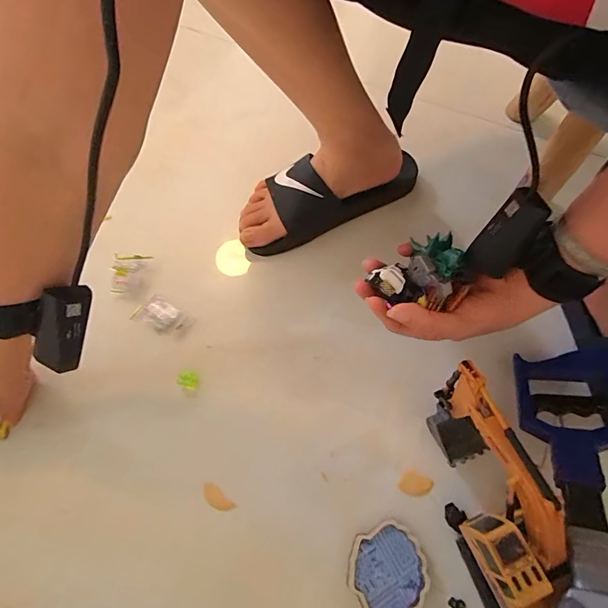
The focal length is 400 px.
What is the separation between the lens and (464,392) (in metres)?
0.308

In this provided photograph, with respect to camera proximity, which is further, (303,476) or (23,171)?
(303,476)

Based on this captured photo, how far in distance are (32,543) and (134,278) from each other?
29.0cm

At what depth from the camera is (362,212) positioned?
1.707ft

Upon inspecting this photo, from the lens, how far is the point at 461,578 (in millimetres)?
355

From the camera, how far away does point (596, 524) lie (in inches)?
11.88

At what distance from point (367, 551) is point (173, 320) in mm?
313

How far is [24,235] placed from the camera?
10.62 inches

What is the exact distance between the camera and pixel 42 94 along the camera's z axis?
20.9cm

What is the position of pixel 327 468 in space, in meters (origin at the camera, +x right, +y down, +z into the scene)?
(0.023, 0.163, 0.397)

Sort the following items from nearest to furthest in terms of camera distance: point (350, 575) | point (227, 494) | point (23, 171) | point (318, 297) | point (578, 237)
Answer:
point (23, 171) → point (578, 237) → point (350, 575) → point (227, 494) → point (318, 297)

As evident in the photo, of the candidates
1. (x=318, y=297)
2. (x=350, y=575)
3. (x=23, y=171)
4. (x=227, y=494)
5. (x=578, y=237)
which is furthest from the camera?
(x=318, y=297)

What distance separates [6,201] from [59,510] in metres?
0.309

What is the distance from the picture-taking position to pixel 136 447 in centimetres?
42.0

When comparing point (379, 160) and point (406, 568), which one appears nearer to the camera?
point (406, 568)

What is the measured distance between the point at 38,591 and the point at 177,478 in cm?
14.6

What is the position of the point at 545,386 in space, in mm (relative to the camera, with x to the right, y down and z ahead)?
(261, 89, 432)

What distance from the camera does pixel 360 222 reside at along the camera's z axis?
517mm

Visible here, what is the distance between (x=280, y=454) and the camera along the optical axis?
1.345ft

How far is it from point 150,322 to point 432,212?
0.374 metres

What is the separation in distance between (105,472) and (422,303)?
1.168 ft

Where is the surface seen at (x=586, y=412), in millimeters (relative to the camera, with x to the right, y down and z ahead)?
(253, 97, 359)

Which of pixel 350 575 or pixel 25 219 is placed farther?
pixel 350 575
